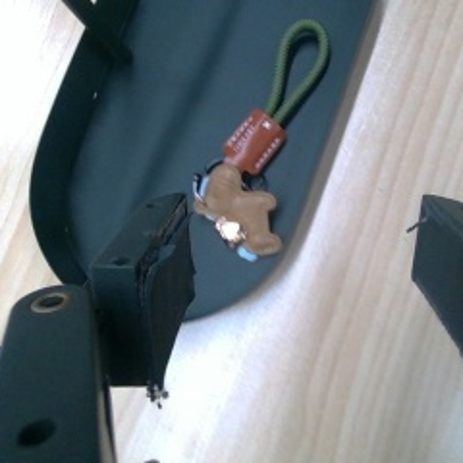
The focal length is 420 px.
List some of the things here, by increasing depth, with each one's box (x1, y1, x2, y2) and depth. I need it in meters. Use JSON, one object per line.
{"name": "brown bear keychain", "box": [193, 19, 330, 262], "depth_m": 0.237}
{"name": "black tray", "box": [31, 0, 374, 318], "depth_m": 0.263}

